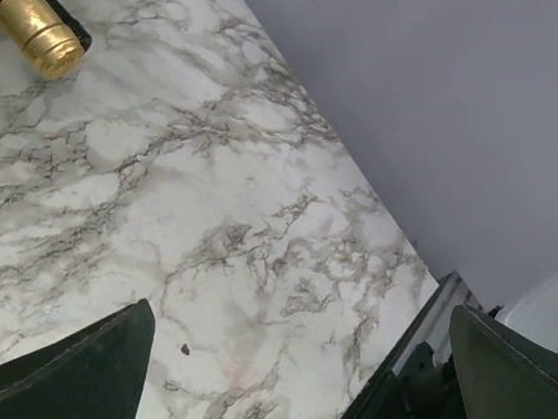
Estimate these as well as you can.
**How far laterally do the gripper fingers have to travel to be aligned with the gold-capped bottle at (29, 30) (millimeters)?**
149 to the left

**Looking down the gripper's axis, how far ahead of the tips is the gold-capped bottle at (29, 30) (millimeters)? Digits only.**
179

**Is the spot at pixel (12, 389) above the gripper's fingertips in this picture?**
no

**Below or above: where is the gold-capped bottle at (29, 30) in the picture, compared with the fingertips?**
above

